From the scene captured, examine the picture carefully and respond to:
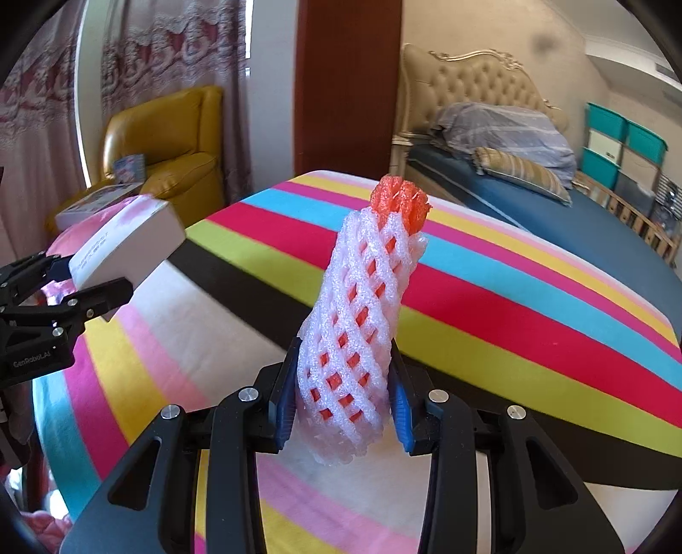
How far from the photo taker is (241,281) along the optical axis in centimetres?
23.0

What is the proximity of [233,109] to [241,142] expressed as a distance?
0.232m

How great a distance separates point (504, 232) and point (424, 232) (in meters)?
0.138

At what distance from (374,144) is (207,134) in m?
1.052

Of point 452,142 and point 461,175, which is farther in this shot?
point 452,142

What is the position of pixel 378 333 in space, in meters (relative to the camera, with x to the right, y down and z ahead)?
(0.013, 0.019, 0.093)

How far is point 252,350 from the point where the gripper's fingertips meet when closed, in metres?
0.080

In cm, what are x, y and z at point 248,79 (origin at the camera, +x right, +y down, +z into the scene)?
(-52.7, -112.5, 107.8)

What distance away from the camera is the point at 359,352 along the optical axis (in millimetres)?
91

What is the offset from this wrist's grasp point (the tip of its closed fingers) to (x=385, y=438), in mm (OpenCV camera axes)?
(23, 53, 0)

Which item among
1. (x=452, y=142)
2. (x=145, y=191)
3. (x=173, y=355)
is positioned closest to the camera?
(x=173, y=355)

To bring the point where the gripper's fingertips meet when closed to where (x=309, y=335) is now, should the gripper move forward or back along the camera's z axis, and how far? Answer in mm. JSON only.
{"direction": "back", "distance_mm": 28}

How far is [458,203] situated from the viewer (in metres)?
1.279

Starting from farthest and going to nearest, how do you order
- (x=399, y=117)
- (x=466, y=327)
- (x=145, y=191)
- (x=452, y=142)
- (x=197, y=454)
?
(x=399, y=117) > (x=452, y=142) > (x=145, y=191) > (x=466, y=327) > (x=197, y=454)

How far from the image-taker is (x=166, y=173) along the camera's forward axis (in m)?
0.756

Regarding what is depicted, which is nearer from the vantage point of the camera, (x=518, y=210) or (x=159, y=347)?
(x=159, y=347)

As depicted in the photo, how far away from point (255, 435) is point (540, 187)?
1.451 metres

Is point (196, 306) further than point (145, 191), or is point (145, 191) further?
point (145, 191)

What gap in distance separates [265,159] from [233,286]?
1.401 meters

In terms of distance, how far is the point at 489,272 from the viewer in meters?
0.251

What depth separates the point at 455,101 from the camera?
1.491 m

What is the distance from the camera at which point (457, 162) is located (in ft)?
4.192

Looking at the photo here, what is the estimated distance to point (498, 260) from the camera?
27.1 cm

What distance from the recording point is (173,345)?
0.559ft

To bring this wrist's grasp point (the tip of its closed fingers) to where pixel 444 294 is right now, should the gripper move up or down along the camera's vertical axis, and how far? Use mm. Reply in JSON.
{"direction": "up", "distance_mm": 25}

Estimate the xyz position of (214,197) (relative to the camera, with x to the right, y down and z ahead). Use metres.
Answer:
(-0.677, -0.441, 1.226)

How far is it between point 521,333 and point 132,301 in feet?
1.210
